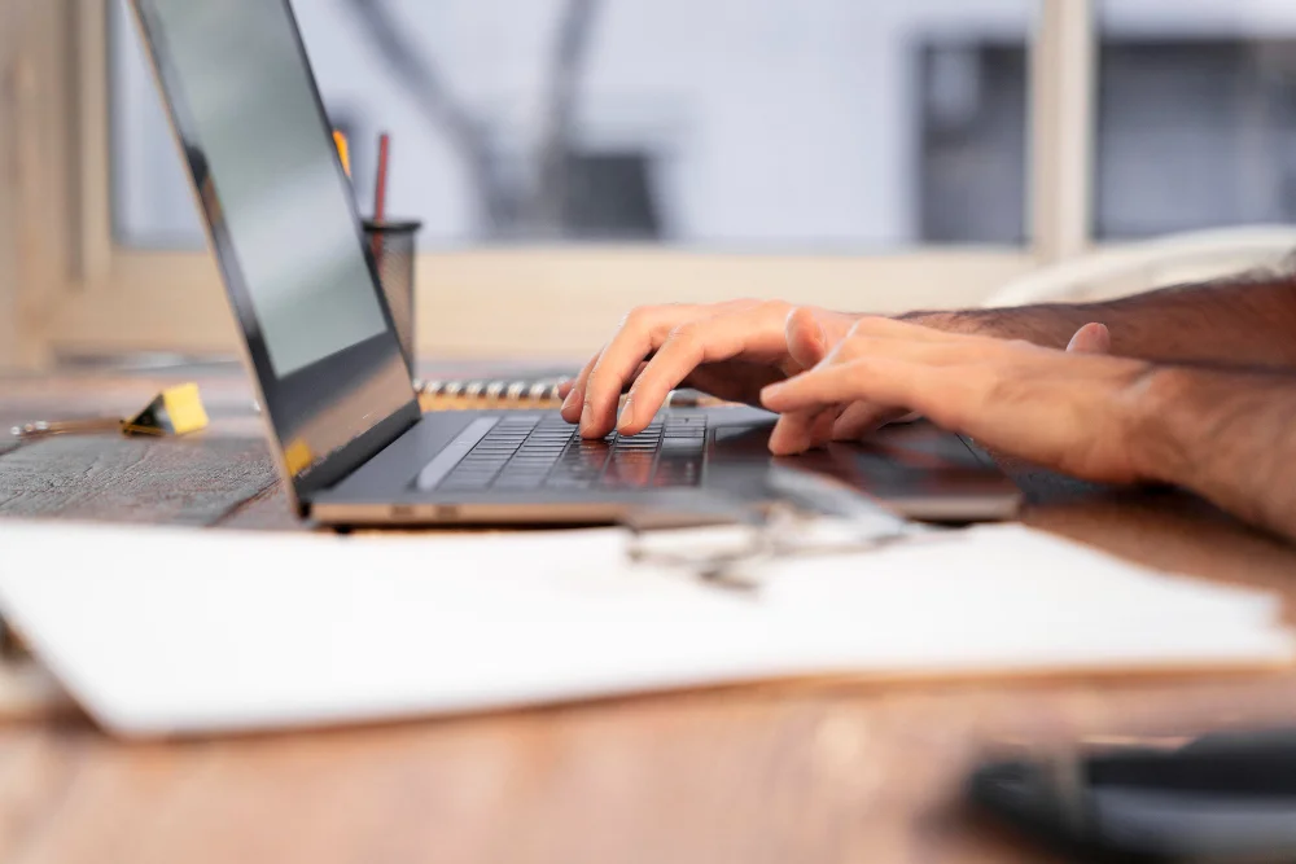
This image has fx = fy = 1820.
Which is at a greater distance from the camera, the laptop keyboard or the red pencil near (381, 196)?
=> The red pencil
how far away is the spiral notebook from the camera in this shot
Round it.
=> Roughly 97 cm
Give the depth of the mesh pencil holder relative to the camera. Round it.
=> Roughly 98 cm
Distance from the mesh pencil holder near (397, 273) to the red pencil near (381, 196)? Round it.
=> Roughly 5 cm
